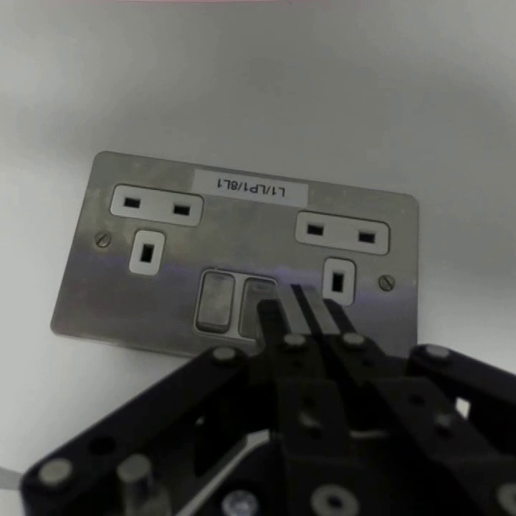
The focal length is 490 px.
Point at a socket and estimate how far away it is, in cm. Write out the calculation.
Location: (249, 241)
Edges: (72, 243), (417, 292)
Apparent size = √((417 - 72)² + (292 - 243)²) = 348 px
Actual size ≈ 14.5 cm
Depth = focal length · actual size / apparent size = 490 · 14.5 / 348 = 20.4 cm
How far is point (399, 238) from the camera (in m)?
0.210
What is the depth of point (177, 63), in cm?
24.3
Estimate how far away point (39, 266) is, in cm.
20.7
